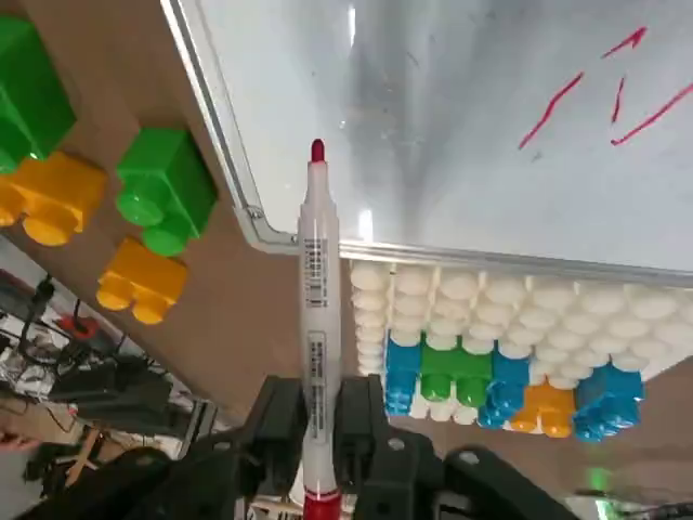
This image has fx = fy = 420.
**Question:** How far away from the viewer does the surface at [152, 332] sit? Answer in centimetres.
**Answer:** Depth: 56.7 cm.

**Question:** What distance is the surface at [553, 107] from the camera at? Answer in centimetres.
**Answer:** Roughly 17.8 cm.

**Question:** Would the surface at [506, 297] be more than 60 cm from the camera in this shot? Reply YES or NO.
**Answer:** NO

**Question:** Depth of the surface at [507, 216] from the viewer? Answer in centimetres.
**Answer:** Approximately 23.6 cm.

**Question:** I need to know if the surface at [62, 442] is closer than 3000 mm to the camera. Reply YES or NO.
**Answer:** YES

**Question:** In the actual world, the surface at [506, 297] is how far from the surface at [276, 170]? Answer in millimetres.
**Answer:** Best guess: 173 mm.

